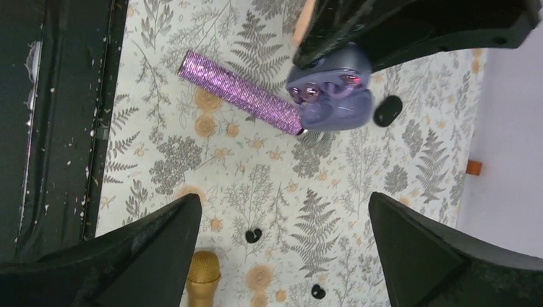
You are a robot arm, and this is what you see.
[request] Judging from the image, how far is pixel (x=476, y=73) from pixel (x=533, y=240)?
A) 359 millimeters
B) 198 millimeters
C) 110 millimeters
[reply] A)
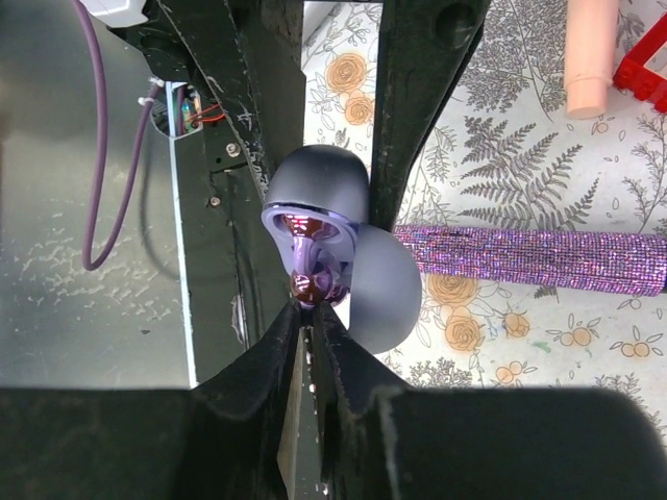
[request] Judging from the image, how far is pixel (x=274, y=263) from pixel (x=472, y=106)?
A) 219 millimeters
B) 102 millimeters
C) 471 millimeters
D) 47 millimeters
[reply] A)
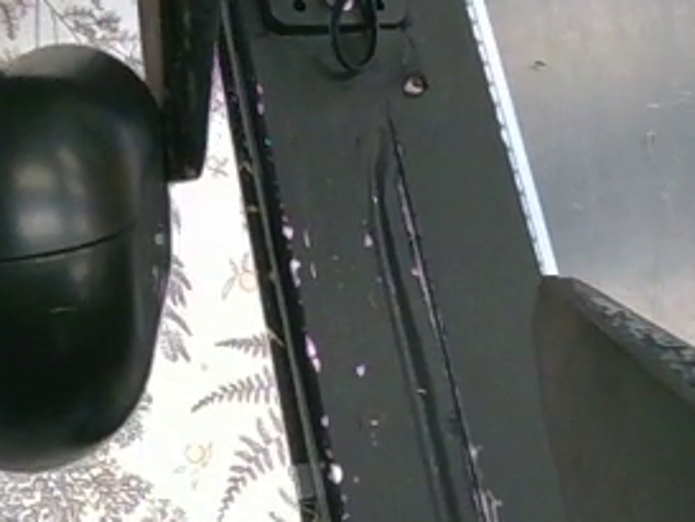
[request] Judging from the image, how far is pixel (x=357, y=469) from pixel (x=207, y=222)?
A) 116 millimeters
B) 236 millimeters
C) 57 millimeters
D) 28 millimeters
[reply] A)
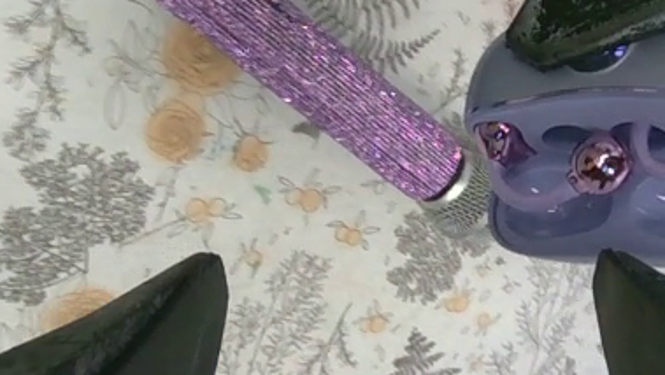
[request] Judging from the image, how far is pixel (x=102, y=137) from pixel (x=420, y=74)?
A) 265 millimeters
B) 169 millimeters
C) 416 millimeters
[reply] B)
